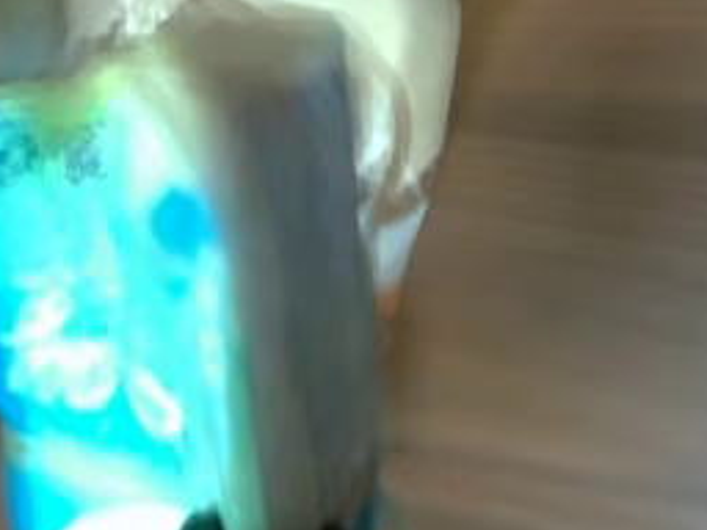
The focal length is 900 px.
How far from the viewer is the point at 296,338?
0.09 meters

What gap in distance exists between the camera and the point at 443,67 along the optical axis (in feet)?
0.70

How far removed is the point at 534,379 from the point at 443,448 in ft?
0.14

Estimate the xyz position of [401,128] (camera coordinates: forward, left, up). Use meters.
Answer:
(0.223, -0.011, 0.034)

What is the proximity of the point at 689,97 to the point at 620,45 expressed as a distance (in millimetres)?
18

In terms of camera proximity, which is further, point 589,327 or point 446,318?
point 446,318

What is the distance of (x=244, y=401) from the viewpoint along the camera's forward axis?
81 mm

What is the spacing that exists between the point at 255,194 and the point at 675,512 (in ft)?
0.60

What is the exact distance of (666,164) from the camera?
0.20m

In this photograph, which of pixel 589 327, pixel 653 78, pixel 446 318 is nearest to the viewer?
pixel 653 78

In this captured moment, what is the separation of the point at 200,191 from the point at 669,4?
0.470 ft

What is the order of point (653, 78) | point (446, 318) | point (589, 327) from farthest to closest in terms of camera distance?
point (446, 318) > point (589, 327) > point (653, 78)

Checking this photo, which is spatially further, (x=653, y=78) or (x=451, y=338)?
(x=451, y=338)

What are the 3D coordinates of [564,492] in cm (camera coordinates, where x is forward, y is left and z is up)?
(24.5, -5.5, -6.0)

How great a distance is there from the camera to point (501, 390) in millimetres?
247

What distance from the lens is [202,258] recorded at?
7.9 cm

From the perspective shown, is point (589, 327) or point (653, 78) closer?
point (653, 78)

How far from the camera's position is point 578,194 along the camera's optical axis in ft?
0.70

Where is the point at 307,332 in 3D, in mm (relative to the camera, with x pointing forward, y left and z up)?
(88, 5, -7)

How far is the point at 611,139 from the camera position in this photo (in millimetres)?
205

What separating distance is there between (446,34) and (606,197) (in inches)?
2.07

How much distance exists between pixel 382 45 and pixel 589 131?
0.05 m

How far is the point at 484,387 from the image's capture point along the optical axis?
0.25 metres
